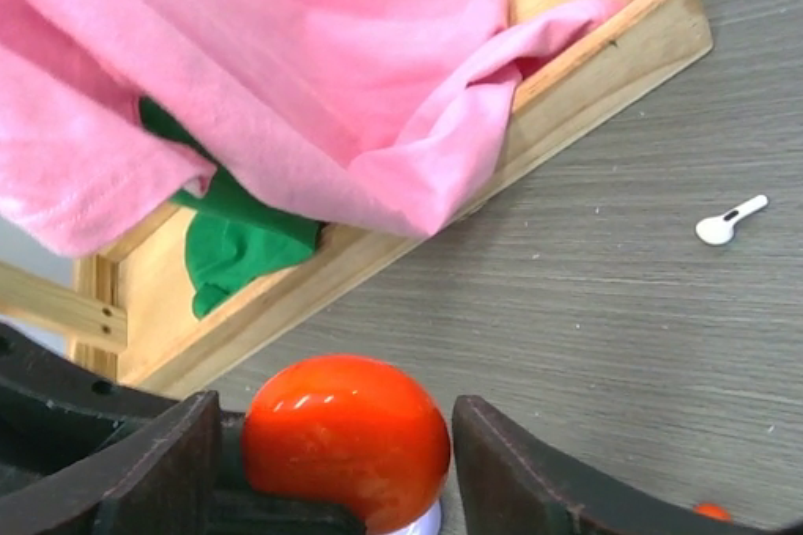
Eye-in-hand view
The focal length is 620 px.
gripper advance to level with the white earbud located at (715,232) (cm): 15
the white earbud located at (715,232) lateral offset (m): 0.18 to the right
